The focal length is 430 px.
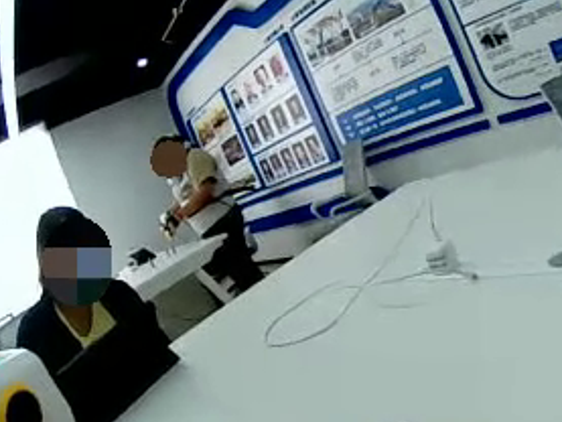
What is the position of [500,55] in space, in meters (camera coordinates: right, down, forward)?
(1.098, -0.845, 1.919)

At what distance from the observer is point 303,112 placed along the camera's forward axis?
10.749 ft

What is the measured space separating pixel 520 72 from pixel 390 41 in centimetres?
84.1

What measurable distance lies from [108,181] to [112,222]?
0.445m

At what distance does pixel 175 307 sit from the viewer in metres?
3.008

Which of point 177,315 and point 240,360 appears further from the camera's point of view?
point 177,315

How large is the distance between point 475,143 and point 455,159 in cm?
18.8

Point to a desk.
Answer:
(272, 392)

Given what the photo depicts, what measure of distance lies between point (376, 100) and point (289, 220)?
1687 millimetres

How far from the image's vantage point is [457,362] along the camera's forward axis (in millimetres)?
342

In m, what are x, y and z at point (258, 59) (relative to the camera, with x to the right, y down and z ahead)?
(-0.236, -1.250, 3.428)

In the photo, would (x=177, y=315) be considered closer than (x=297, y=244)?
Yes

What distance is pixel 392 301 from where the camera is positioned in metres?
0.539

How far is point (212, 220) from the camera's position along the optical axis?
2.755m

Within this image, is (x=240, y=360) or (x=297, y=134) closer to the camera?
(x=240, y=360)

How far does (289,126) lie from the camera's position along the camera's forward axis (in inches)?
136.75

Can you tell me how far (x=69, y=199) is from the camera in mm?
4250

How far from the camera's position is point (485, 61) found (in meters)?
1.995
